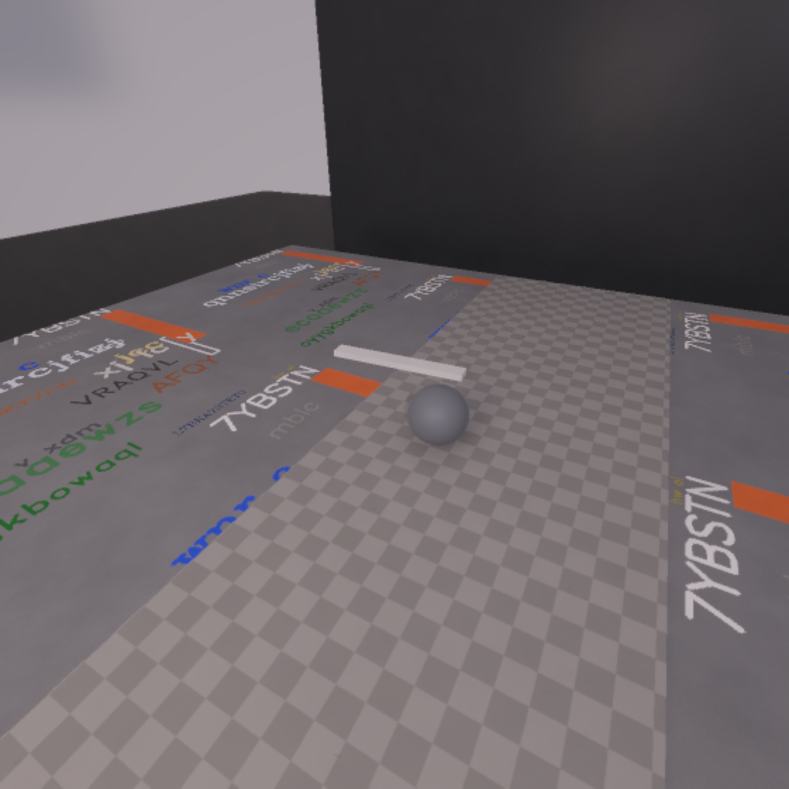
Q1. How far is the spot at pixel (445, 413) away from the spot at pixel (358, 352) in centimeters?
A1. approx. 15 cm

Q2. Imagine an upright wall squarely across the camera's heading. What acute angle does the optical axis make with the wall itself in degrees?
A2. approx. 58°

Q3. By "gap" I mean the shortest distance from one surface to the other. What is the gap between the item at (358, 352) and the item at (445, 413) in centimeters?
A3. approx. 6 cm

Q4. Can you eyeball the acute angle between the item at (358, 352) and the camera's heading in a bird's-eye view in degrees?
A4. approx. 66°

